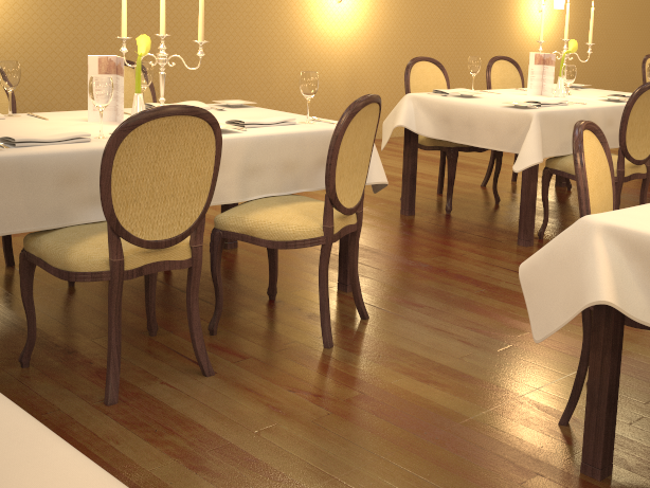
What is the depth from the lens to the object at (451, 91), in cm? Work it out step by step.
Opposite edges: (432, 90), (475, 94)
Physical span across the line of sight ≈ 27.0 cm
Span in pixels = √((475 − 432)² + (94 − 90)²) = 43 px
Focal length ≈ 940 px
Depth = focal length × physical span / span in pixels = 940 × 27.0 / 43 = 590.2 cm
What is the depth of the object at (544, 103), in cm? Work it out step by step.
Opposite edges: (525, 104), (567, 103)
Physical span across the line of sight ≈ 24.5 cm
Span in pixels = √((567 − 525)² + (104 − 103)²) = 42 px
Depth = focal length × physical span / span in pixels = 940 × 24.5 / 42 = 548.3 cm
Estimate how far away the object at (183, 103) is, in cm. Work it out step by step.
Opposite edges: (145, 103), (210, 105)
Physical span across the line of sight ≈ 31.0 cm
Span in pixels = √((210 − 145)² + (105 − 103)²) = 65 px
Depth = focal length × physical span / span in pixels = 940 × 31.0 / 65 = 448.3 cm
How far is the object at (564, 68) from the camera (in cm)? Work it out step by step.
Opposite edges: (571, 39), (563, 96)
Physical span across the line of sight ≈ 36.4 cm
Span in pixels = √((571 − 563)² + (96 − 39)²) = 58 px
Depth = focal length × physical span / span in pixels = 940 × 36.4 / 58 = 589.9 cm
